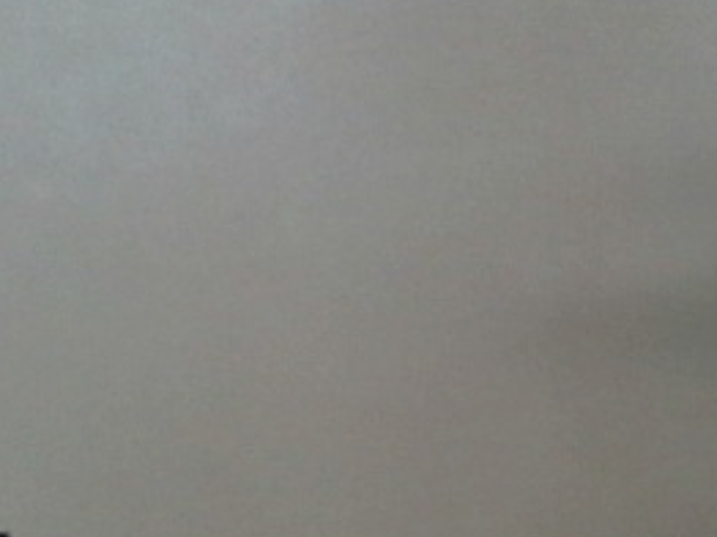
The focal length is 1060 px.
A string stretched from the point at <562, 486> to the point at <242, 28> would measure 32.3 cm.
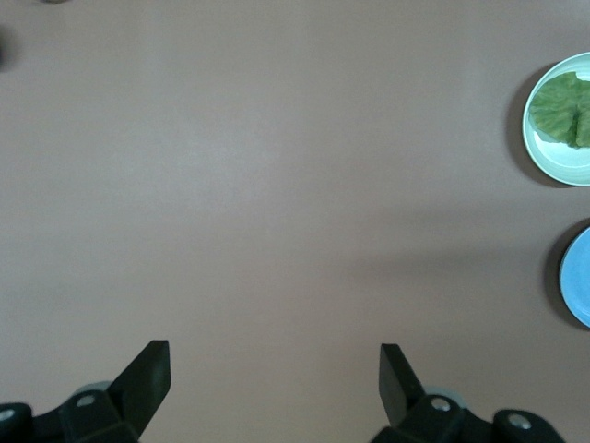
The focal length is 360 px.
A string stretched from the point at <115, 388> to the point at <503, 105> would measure 64.2 cm.
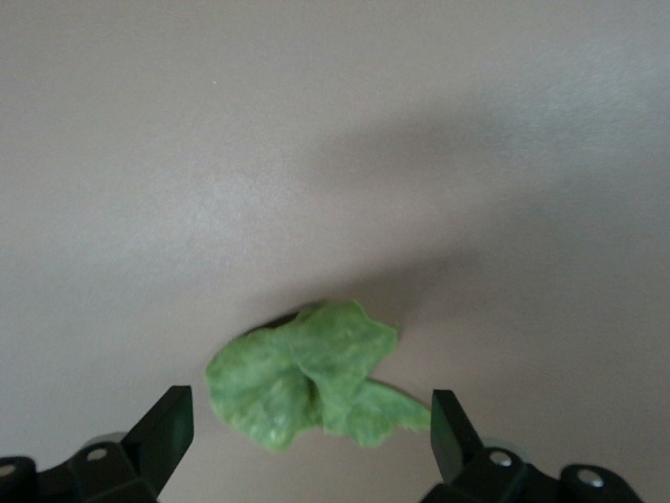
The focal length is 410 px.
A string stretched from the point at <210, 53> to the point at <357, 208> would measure 11.6 cm.
